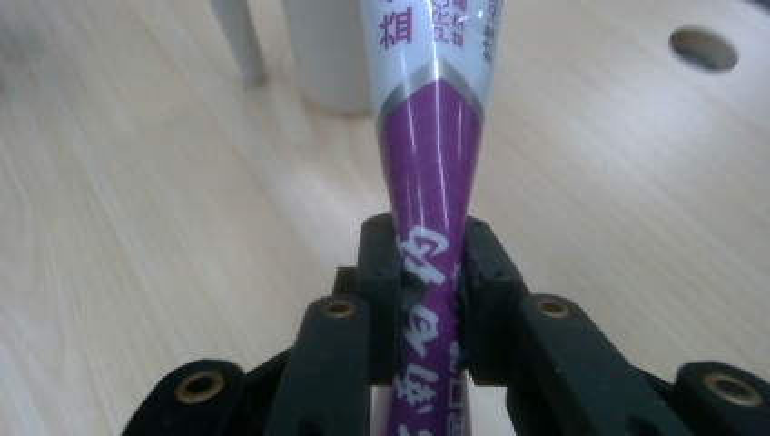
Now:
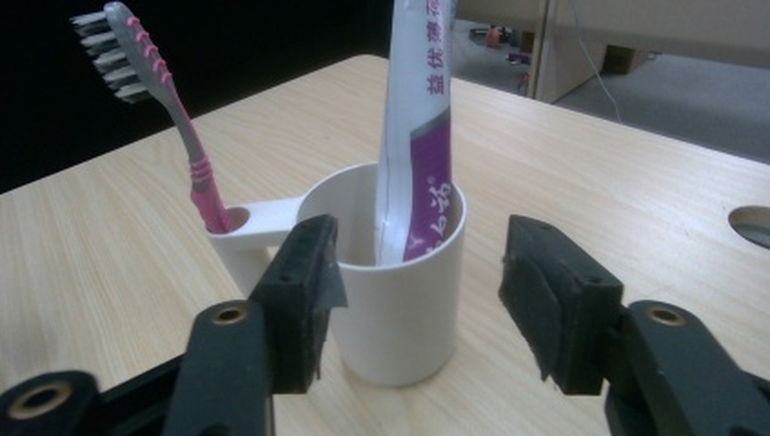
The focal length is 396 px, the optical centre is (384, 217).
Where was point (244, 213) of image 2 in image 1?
out of view
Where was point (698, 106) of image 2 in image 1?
out of view
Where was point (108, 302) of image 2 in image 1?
[85, 37]
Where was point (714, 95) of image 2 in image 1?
out of view
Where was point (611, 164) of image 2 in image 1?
out of view
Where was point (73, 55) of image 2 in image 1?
out of view
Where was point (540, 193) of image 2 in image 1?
out of view
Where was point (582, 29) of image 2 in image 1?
out of view
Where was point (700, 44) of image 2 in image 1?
out of view
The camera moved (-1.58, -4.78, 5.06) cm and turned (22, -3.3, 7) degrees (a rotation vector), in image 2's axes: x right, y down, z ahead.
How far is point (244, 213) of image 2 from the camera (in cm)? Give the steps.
Match in image 1: out of view, so can't triangulate
Depth ≈ 18.2 cm
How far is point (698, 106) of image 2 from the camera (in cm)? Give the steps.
Match in image 1: out of view, so can't triangulate
Depth ≈ 160.4 cm
